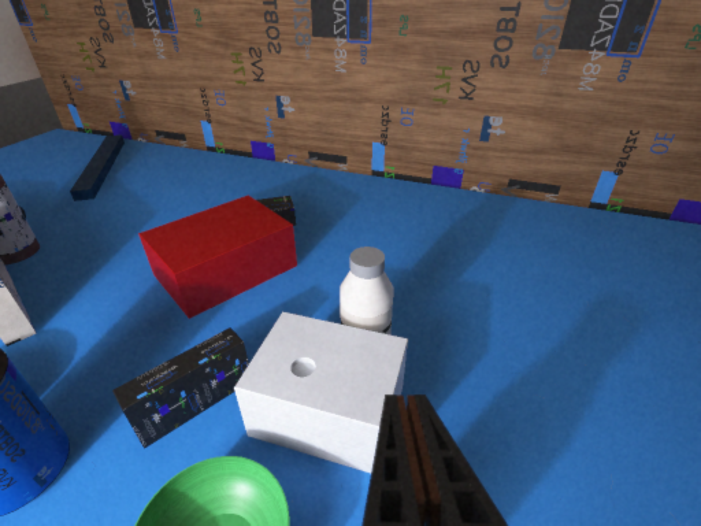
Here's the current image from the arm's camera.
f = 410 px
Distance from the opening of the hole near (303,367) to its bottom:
6 millimeters
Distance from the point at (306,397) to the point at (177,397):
117 millimeters
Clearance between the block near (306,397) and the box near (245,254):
123 millimeters
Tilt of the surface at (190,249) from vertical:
90°
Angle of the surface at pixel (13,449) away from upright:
0°
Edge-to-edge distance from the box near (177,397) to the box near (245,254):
97 millimeters
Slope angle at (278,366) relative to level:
0°
